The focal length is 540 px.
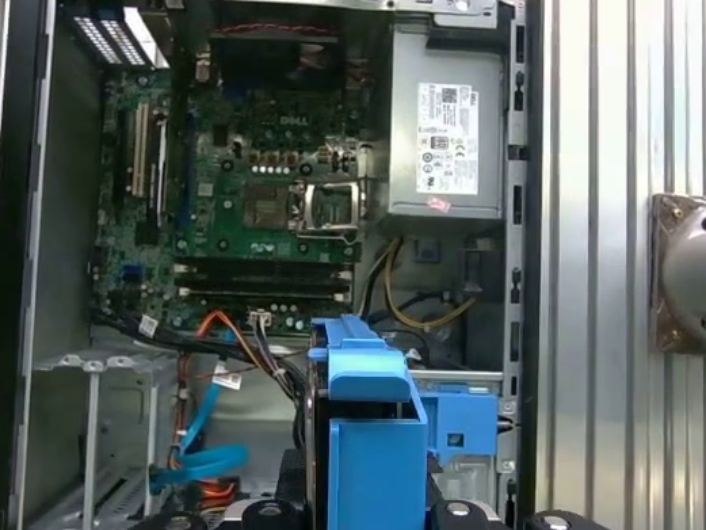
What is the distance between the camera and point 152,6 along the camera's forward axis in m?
0.368

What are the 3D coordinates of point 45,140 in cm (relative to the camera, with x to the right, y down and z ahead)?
(-20.4, -8.3, 34.4)

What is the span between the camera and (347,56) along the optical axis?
421 millimetres

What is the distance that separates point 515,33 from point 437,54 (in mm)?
55

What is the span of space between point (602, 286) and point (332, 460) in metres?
0.505

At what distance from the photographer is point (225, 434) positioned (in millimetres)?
507

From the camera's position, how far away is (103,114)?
0.495m

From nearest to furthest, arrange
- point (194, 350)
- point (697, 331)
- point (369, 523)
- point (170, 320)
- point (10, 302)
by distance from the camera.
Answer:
point (369, 523), point (10, 302), point (194, 350), point (170, 320), point (697, 331)

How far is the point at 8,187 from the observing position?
1.092 feet

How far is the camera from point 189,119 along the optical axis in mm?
499

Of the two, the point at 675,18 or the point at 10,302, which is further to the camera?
the point at 675,18

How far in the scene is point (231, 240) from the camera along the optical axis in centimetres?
49.9

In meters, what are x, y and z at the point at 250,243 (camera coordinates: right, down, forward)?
(-0.097, -0.020, 0.501)

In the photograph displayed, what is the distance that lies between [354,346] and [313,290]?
0.357 m

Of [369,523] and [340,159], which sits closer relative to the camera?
[369,523]

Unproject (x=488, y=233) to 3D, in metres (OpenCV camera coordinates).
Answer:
(0.101, -0.023, 0.408)

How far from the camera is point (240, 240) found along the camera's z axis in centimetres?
50.0

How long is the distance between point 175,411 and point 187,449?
0.036m

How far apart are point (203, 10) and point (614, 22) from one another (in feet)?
1.408

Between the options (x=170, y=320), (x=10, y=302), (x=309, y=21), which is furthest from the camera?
(x=170, y=320)

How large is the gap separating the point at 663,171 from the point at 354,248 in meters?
0.328

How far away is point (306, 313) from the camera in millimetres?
498

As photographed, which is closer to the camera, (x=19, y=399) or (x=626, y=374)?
(x=19, y=399)
